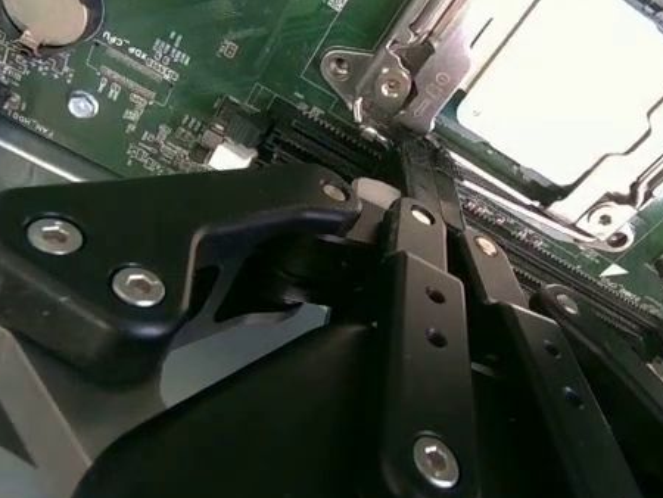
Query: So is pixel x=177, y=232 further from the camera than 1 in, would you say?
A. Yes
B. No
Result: A.
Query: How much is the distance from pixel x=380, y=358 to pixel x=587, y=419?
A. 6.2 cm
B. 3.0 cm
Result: B.
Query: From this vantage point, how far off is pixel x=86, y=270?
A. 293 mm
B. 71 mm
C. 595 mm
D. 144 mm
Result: B.
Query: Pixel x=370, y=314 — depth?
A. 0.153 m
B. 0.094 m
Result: B.
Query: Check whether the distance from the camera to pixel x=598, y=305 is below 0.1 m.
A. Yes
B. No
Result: B.
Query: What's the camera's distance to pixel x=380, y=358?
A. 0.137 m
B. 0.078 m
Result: B.
